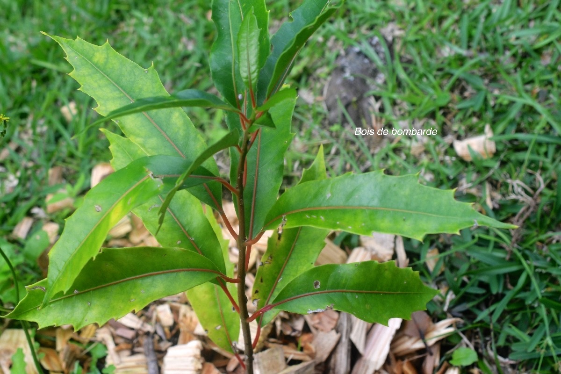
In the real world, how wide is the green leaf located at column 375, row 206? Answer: approximately 0.033 meters
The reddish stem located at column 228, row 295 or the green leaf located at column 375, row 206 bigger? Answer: the green leaf
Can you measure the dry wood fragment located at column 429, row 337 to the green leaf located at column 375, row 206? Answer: approximately 0.179 meters
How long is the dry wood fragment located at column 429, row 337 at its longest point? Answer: approximately 0.057 meters
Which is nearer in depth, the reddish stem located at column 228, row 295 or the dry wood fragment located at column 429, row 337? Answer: the reddish stem
